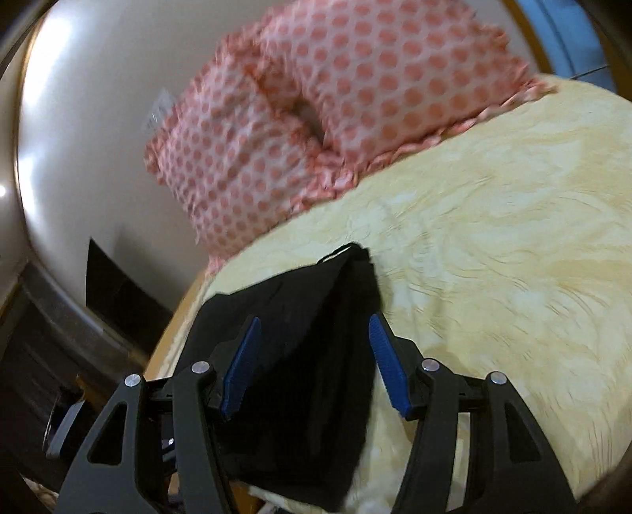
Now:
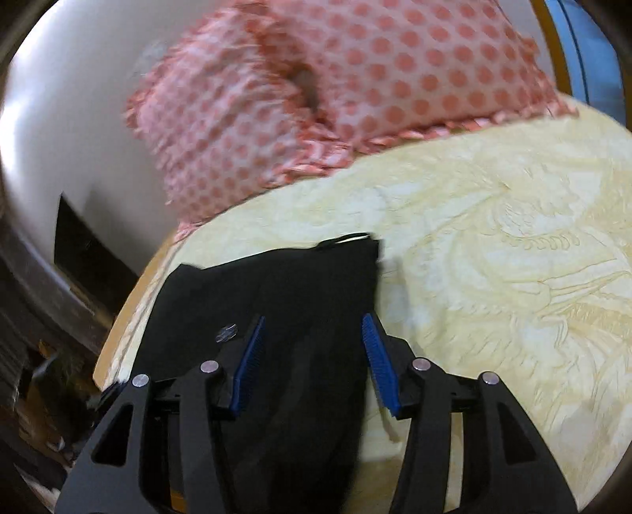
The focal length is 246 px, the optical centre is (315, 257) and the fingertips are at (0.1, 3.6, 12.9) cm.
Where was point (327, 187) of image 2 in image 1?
[338, 208]
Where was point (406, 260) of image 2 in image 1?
[407, 261]
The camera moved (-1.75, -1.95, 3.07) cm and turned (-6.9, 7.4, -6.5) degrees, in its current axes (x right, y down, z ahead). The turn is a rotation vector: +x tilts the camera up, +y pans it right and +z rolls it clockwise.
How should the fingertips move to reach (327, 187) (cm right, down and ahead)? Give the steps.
Same point in image 1: (338, 208)
Lens distortion: small
With the camera's turn undone = (338, 208) rotated by (6.9, -7.4, 6.5) degrees = (314, 178)
Shift in x = 314 - 327 = -13 px
Pixels from centre = 314 - 315 = -1 px
Depth = (focal length × move right - pixels from centre × move ahead) / shift = (246 × (-1.75) - (-1) × 3.07) / (-13) = (-430.5 - (-3.07)) / (-13) = -427.43 / (-13) = 32.9 cm
Right of the camera ≈ 1.7 cm
Down from the camera ≈ -9.7 cm
Offset = (right, down, depth) - fingertips = (1.7, -9.7, 32.9) - (0.1, 3.6, 12.9) = (1.6, -13.3, 20.0) cm
Between the fingers? no
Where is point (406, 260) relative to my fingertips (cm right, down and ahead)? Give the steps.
Same point in image 1: (407, 261)
Lens distortion: small
With the camera's turn undone = (407, 261) rotated by (6.9, -7.4, 6.5) degrees = (373, 240)
Shift in x = 373 - 406 = -33 px
Pixels from centre = 373 - 315 = 58 px
Depth = (focal length × move right - pixels from centre × move ahead) / shift = (246 × (-1.75) - 58 × 3.07) / (-33) = (-430.5 - 178.06) / (-33) = -608.56 / (-33) = 18.4 cm
Right of the camera ≈ 7.2 cm
Down from the camera ≈ 0.2 cm
Offset = (right, down, depth) - fingertips = (7.2, 0.2, 18.4) - (0.1, 3.6, 12.9) = (7.1, -3.4, 5.5) cm
Between the fingers? no
